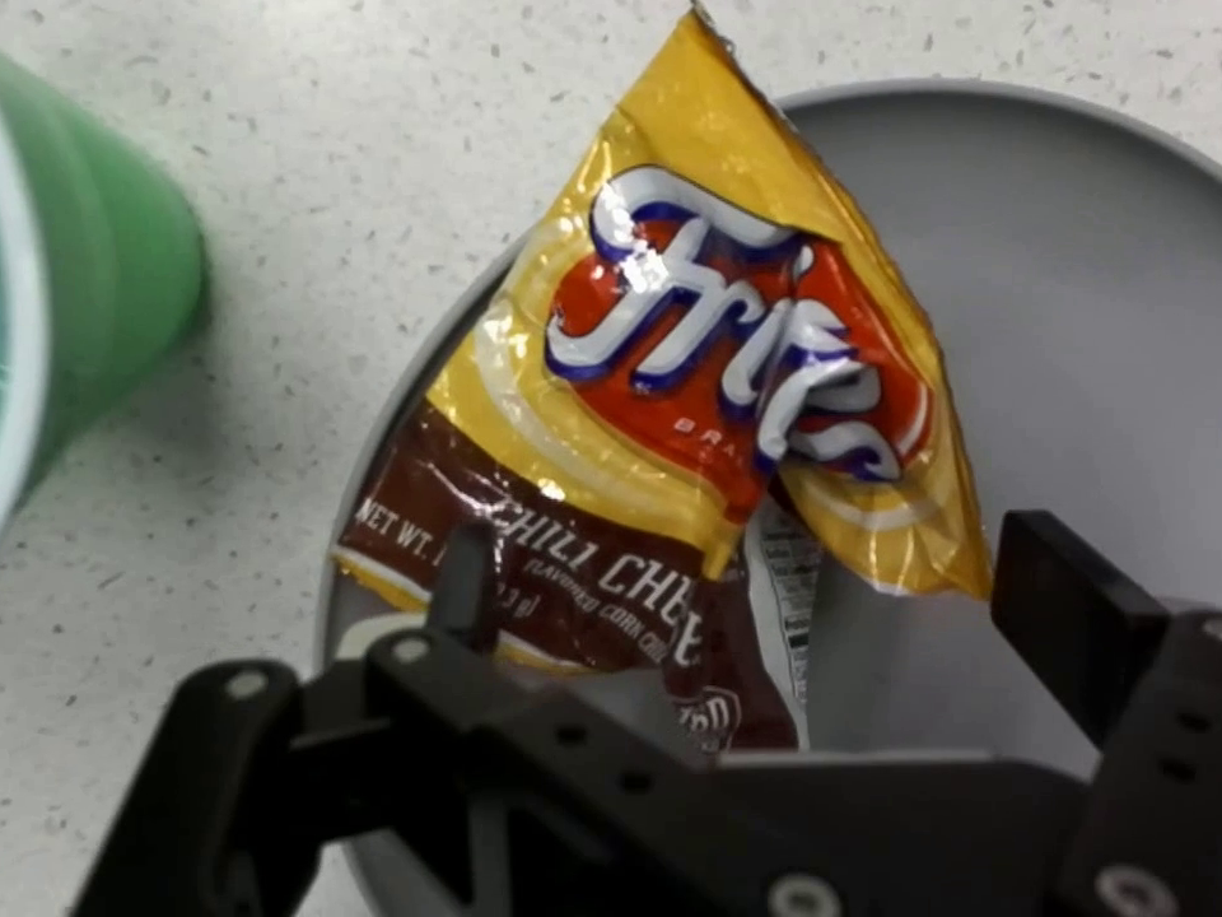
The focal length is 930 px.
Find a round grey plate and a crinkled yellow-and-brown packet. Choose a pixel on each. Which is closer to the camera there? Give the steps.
Round grey plate: at (1155, 339), depth ≈ 21.9 cm
Crinkled yellow-and-brown packet: at (696, 354), depth ≈ 18.1 cm
Comparison: 18.1 < 21.9
Answer: crinkled yellow-and-brown packet
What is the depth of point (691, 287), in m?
0.179
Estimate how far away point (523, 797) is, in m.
0.087
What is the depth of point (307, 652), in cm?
21.8
